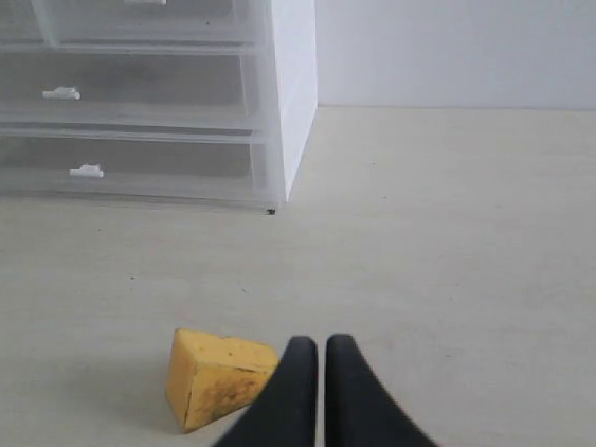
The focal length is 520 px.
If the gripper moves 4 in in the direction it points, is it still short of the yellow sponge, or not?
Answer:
Yes.
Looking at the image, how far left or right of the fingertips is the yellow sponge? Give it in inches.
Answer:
Left 2.2 in.
